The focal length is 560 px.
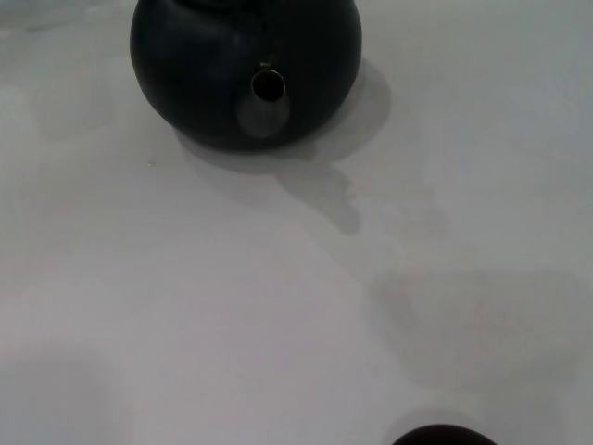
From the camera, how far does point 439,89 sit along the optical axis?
366 millimetres

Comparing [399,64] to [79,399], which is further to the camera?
[399,64]

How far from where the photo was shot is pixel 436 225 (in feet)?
0.969

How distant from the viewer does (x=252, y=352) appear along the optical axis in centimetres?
25.6

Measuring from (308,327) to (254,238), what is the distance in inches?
2.42

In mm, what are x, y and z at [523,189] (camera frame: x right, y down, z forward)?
(119, -19, 306)

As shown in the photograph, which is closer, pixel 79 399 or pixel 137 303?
pixel 79 399

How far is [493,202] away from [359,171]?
0.248 ft

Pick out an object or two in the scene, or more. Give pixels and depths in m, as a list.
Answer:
- teapot (246, 69): 0.277 m

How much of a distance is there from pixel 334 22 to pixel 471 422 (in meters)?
0.205

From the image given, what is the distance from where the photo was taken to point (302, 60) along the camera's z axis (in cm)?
28.6

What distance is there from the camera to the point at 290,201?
1.028ft

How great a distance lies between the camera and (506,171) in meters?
0.316

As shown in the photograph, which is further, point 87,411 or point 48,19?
point 48,19

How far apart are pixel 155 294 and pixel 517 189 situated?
7.84 inches

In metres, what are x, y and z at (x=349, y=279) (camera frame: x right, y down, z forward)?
(0.023, 0.028, 0.278)

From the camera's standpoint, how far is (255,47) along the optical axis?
27.6 cm

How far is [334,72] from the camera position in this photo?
0.992ft
